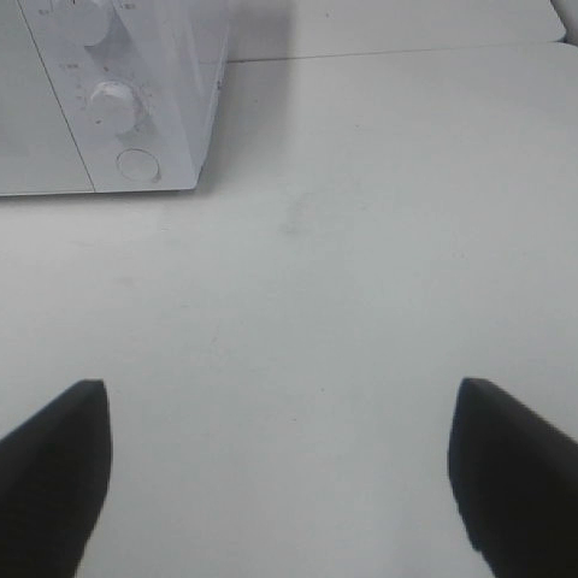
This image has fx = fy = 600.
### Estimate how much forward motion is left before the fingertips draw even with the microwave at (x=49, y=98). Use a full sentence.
Counting only the direction the gripper points, the microwave at (x=49, y=98) is ahead of the jaw tips by 38.6cm.

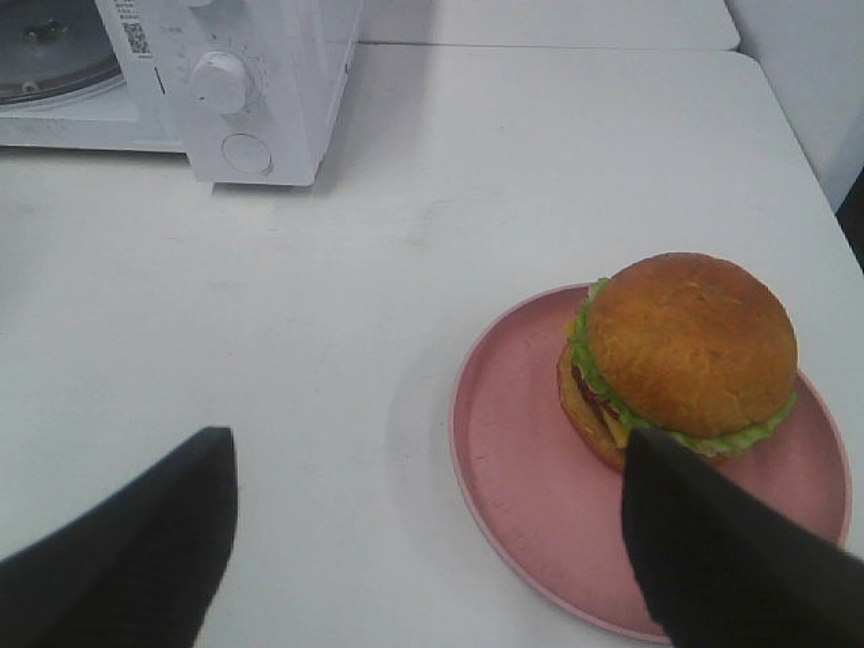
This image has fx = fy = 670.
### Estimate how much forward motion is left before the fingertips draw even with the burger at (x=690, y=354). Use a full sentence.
Counting only the direction the gripper points, the burger at (x=690, y=354) is ahead of the jaw tips by 17.3cm.

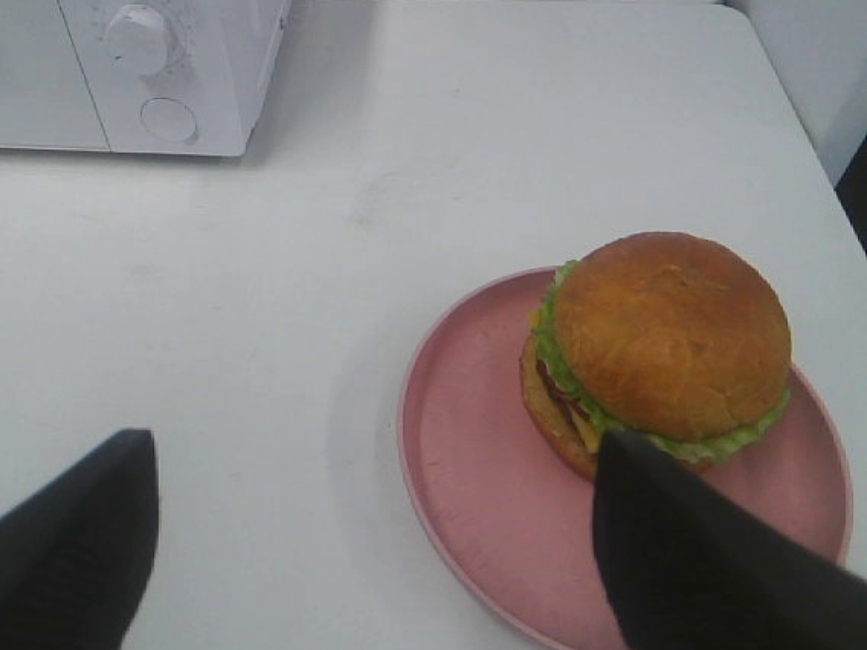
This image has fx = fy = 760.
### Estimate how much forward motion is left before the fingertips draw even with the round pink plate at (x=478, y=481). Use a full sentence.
Counting only the direction the gripper points, the round pink plate at (x=478, y=481) is ahead of the jaw tips by 20.8cm.

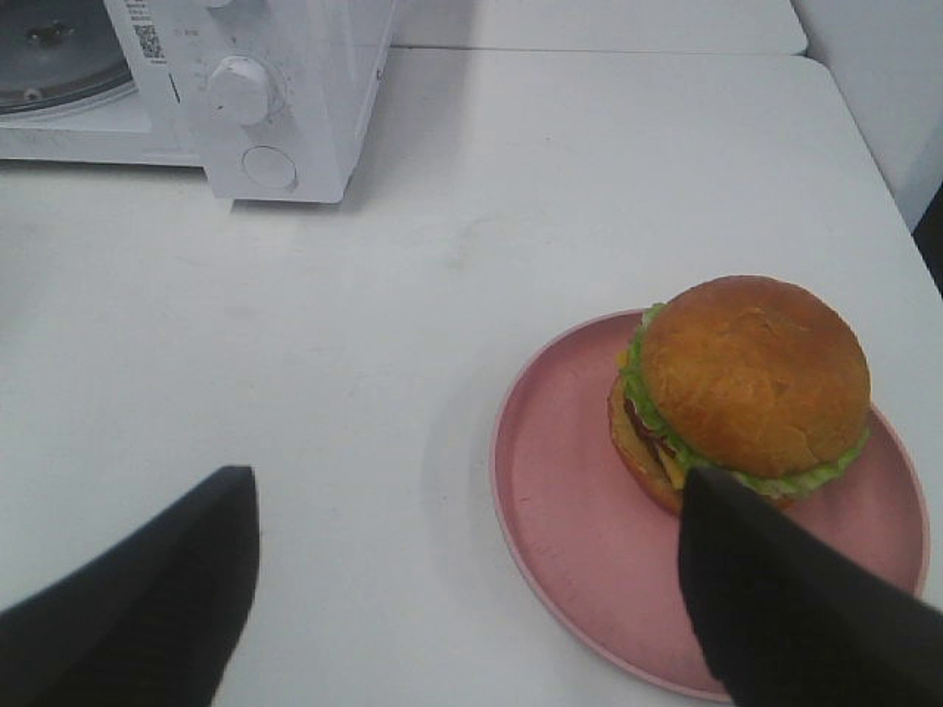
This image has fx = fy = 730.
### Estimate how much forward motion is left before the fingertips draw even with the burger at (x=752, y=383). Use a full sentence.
Counting only the direction the gripper points, the burger at (x=752, y=383) is ahead of the jaw tips by 17.4cm.

